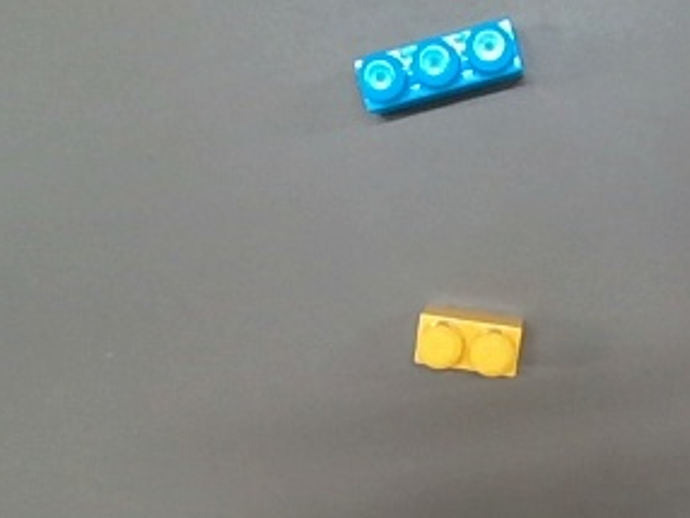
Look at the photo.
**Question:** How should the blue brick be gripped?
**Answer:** Grip it gently across its long sides.

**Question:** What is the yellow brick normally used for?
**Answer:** It is normally snapped together with other bricks to build toy models.

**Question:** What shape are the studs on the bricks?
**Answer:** The studs are round, like short cylinders.

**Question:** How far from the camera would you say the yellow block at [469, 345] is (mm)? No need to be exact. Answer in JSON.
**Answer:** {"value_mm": 556}

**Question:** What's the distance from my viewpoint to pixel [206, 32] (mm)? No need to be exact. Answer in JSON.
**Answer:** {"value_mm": 605}

